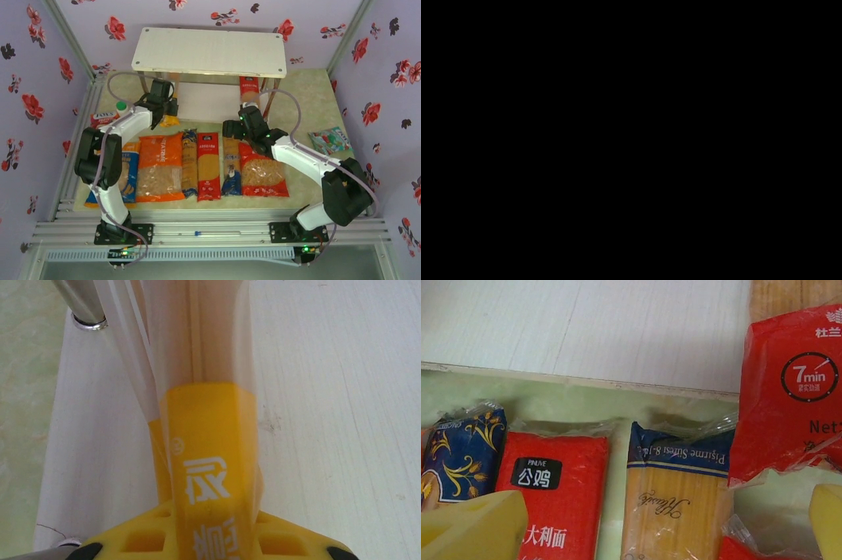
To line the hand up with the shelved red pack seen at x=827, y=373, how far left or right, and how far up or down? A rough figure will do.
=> right: 0.06 m, then up: 0.02 m
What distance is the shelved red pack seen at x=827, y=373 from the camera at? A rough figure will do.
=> approximately 0.12 m
